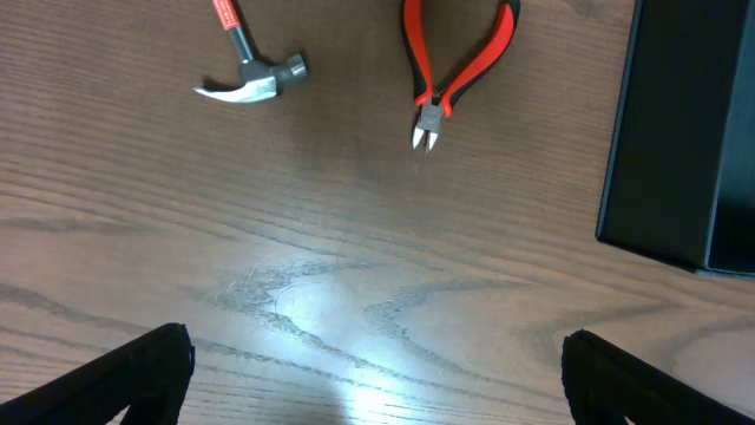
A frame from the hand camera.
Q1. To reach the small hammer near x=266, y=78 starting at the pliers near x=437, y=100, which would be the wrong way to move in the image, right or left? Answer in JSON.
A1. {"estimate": "right"}

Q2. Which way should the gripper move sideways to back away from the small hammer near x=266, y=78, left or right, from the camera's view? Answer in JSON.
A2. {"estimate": "right"}

